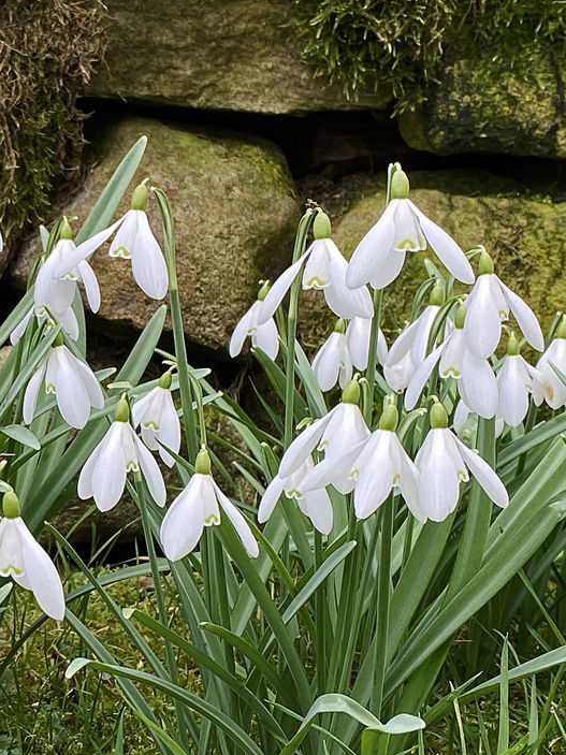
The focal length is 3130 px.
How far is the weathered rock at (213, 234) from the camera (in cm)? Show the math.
Opposite edges: (63, 212), (299, 212)
Physical size ≈ 9.2 cm
Apparent size = 299 − 63 = 236 px
Distance from the camera = focal length × physical size / apparent size = 3130 × 9.2 / 236 = 122.0 cm
